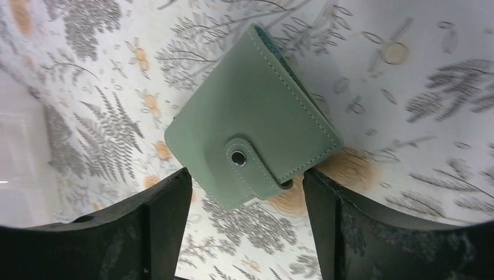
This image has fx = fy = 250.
How far should the end effector advance along its axis to be level with the pale green card holder located at (x=251, y=122)? In cm, please.
=> 1.0 cm
